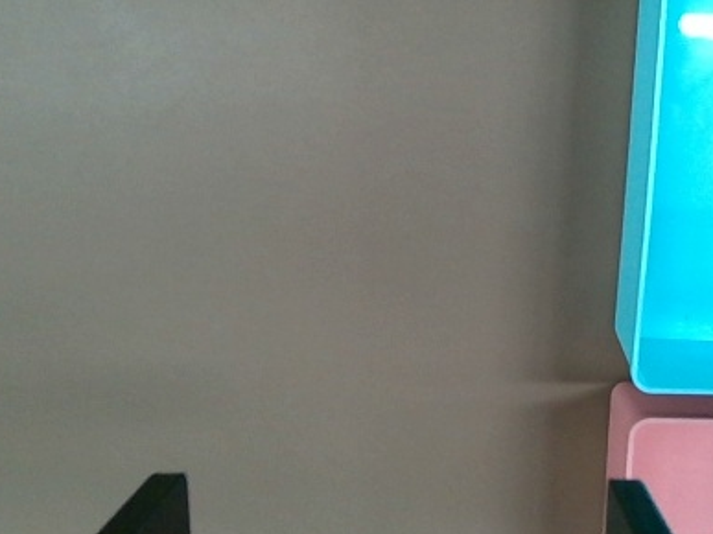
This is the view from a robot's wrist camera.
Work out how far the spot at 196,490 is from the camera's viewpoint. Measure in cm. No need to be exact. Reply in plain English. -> That's 64 cm.
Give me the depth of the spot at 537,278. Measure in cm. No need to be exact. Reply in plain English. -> Close to 57 cm.
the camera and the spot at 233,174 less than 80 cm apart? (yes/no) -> Yes
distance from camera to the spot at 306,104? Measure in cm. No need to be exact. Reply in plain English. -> Estimated at 57 cm.
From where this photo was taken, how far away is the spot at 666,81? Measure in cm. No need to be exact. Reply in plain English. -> It's 53 cm away.
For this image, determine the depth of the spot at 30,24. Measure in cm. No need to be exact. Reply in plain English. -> Estimated at 59 cm.
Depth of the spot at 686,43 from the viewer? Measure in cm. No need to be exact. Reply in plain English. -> The camera is 52 cm from the spot at 686,43.
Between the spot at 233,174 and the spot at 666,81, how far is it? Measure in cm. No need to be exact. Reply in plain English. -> Estimated: 35 cm.
